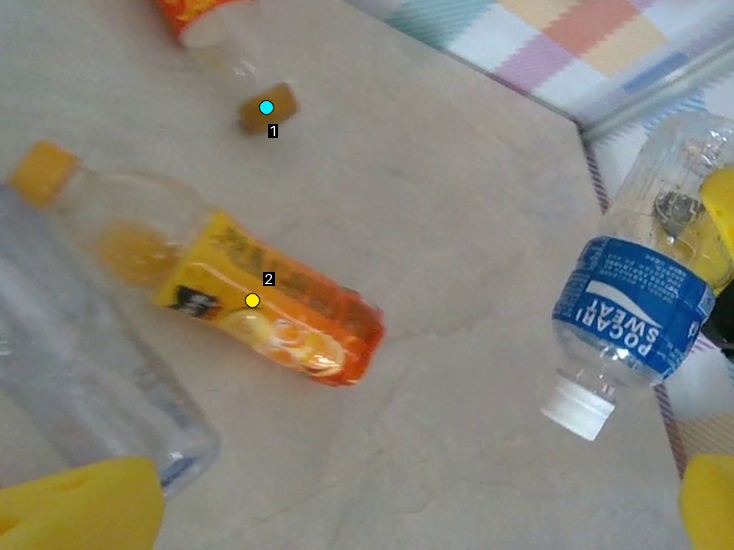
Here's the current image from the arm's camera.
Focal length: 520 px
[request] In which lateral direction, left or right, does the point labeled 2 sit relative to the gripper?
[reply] left
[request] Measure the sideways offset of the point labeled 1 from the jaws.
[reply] left: 4 inches
